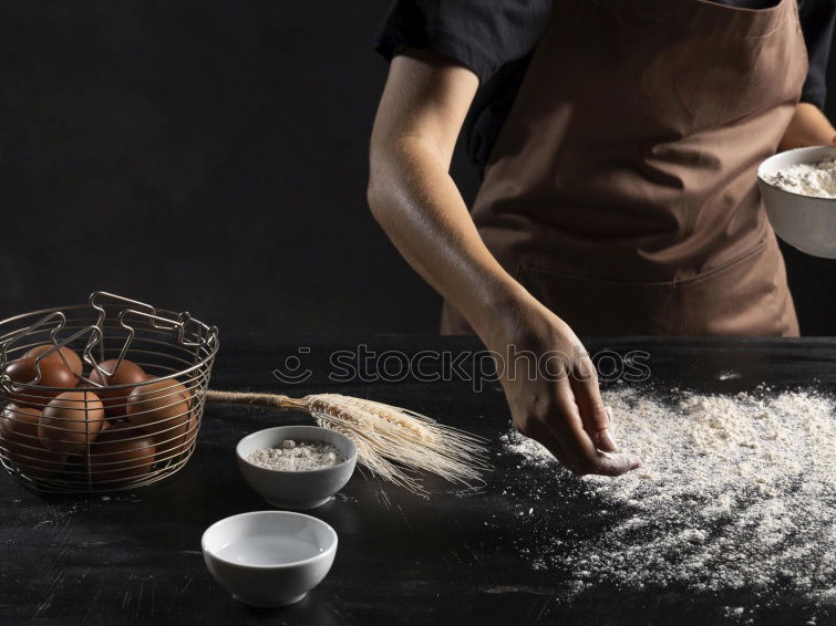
Input: How far into the scene is the wire basket, counting from the camera?
Output: approximately 1.46 m
Input: dist the point at column 632, row 564 to the wire basket at column 92, row 394?
Output: approximately 0.47 m
Input: Which is further into the scene, the white ceramic bowl at column 835, row 215 or the point at column 752, row 222?
Output: the point at column 752, row 222
Input: Work out how far the white ceramic bowl at column 835, row 215 is from the brown egg at column 27, row 442.
Output: approximately 0.74 m
Input: Please tell me the depth of the brown egg at column 27, row 442 as seen from the camera.
Output: approximately 1.45 m
Input: Say whether the point at column 632, row 564 is located less than 3 m from the camera that shot this. Yes or no?
Output: yes
Input: Farther one, the point at column 498, row 188 or the point at column 399, row 196?
Output: the point at column 498, row 188
Input: From the point at column 498, row 188, how far is the point at column 399, row 196?
Output: approximately 0.36 m
